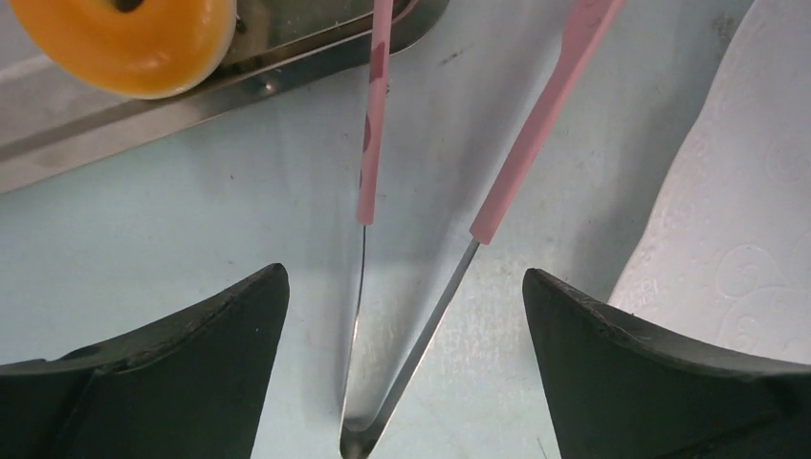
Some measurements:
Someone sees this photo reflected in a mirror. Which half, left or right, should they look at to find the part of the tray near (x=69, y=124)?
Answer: right
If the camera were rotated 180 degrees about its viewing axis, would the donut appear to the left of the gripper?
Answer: no
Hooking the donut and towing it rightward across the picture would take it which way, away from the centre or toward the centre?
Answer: toward the centre
